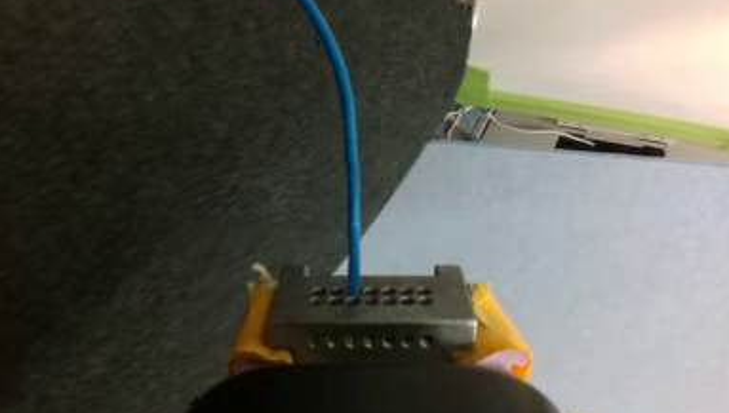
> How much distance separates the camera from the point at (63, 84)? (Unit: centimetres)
around 29.3 cm
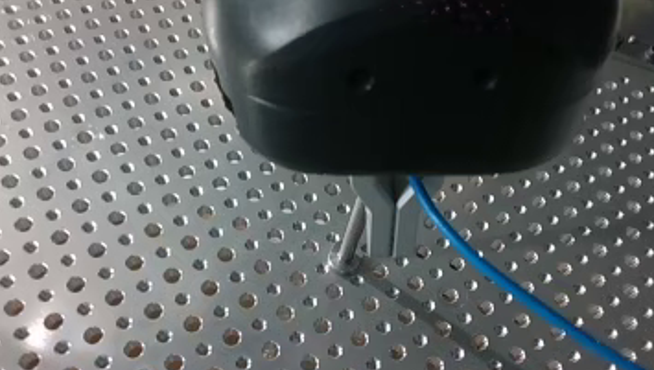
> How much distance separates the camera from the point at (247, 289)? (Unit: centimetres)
around 28.6 cm
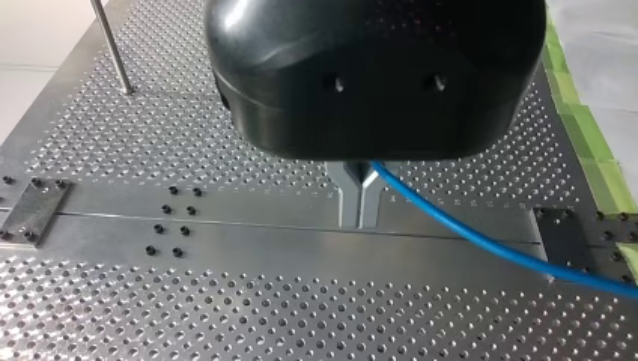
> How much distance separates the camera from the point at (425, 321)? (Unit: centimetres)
around 47.0 cm
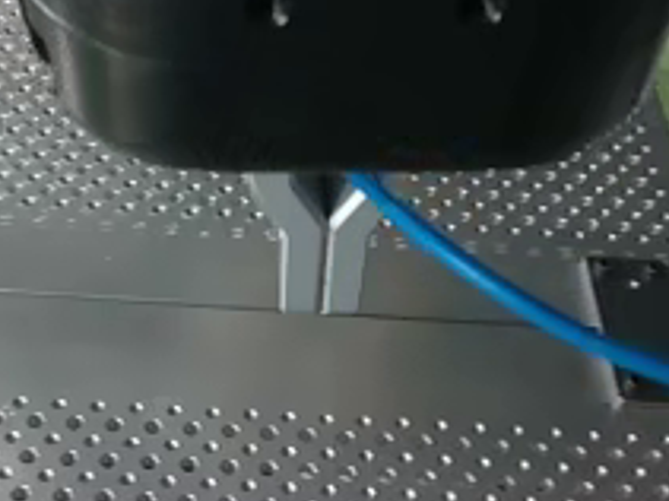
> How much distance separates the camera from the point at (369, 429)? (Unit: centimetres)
around 50.7 cm
